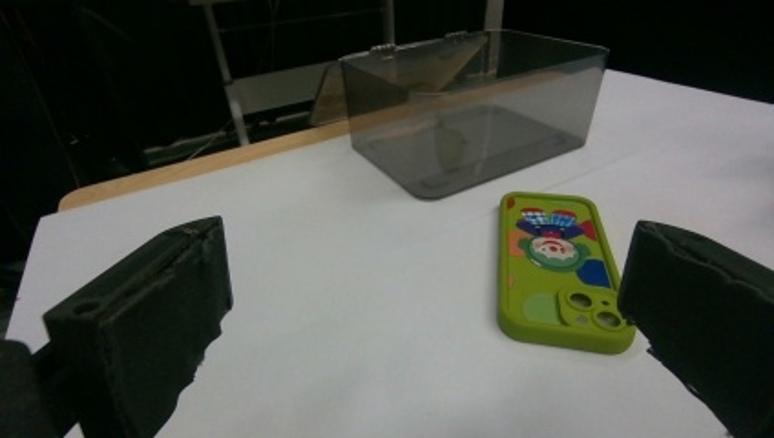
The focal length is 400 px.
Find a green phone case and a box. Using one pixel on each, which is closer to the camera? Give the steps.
Green phone case: pixel (557, 307), depth ≈ 23.7 cm
Box: pixel (471, 104), depth ≈ 32.7 cm
Depths: 23.7 < 32.7
Answer: green phone case
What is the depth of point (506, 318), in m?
0.232
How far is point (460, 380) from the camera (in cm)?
21.3
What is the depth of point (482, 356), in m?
0.225
